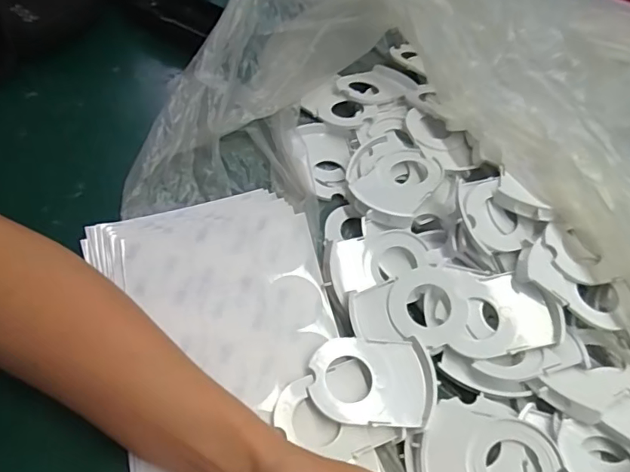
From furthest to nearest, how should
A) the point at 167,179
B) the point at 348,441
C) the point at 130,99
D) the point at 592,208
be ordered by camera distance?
1. the point at 130,99
2. the point at 167,179
3. the point at 592,208
4. the point at 348,441

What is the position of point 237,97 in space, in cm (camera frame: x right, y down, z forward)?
(-6.6, -11.7, 41.8)

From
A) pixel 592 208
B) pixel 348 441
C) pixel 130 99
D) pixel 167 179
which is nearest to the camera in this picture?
pixel 348 441

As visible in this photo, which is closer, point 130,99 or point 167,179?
point 167,179

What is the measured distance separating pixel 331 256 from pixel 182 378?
0.14 metres

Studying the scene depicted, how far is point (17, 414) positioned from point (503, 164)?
37.2cm

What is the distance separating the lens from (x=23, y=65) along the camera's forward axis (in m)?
0.44

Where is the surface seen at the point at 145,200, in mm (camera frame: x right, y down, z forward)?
(-131, -28, 378)

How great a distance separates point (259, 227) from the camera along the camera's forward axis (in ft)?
1.24

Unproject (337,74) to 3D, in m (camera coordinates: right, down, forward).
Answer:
(0.021, -0.159, 0.492)

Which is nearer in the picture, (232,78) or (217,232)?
(217,232)

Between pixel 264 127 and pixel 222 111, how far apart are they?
0.121ft

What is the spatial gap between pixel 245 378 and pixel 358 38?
34.9 cm

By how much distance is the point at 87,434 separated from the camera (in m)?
0.29

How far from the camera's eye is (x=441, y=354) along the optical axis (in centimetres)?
35.2

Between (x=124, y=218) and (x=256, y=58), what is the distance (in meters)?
0.19

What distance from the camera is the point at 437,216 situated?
0.41m

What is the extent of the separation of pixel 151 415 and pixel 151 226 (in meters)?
0.15

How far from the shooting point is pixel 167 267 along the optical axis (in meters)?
0.35

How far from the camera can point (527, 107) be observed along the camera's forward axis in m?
0.39

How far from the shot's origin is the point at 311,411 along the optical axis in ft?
1.03

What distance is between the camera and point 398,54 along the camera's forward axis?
535 millimetres

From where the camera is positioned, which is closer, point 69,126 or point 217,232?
point 217,232
